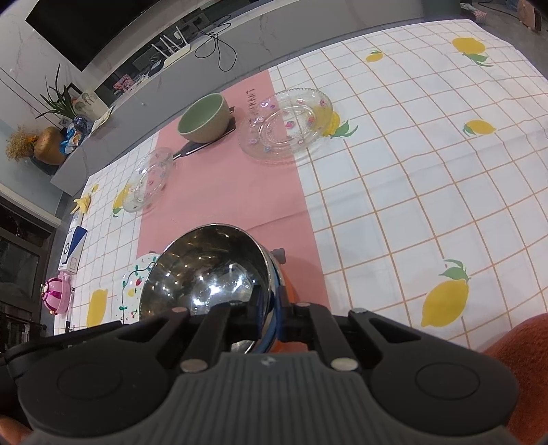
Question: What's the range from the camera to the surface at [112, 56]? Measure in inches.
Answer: Close to 47.3 inches.

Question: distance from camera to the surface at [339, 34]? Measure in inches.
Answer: About 44.3 inches from the camera.

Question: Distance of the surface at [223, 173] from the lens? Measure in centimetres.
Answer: Maybe 38.0 centimetres.

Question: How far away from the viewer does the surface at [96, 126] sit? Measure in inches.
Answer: The surface at [96, 126] sits about 56.9 inches away.

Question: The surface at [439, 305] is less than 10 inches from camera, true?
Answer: yes

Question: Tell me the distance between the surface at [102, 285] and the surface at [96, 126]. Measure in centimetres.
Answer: Close to 164.1 centimetres.

